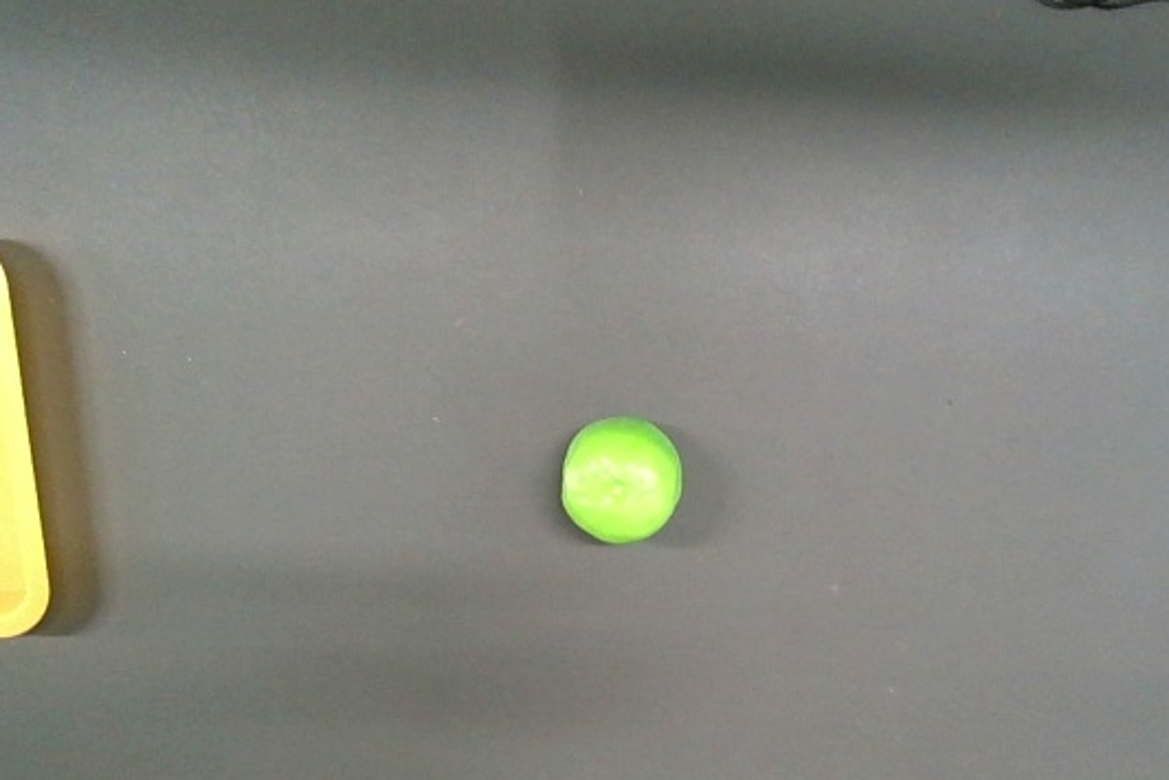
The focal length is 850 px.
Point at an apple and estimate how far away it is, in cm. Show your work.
Position in the image: (620, 477)
Edge pixels: (621, 418), (621, 543)
Size in the image = 543 - 418 = 125 px
Real size ≈ 7.5 cm
Distance = focal length × real size / size in the image = 850 × 7.5 / 125 = 51.0 cm
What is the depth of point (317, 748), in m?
0.61
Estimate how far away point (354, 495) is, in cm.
57.4
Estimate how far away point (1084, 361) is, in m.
0.56
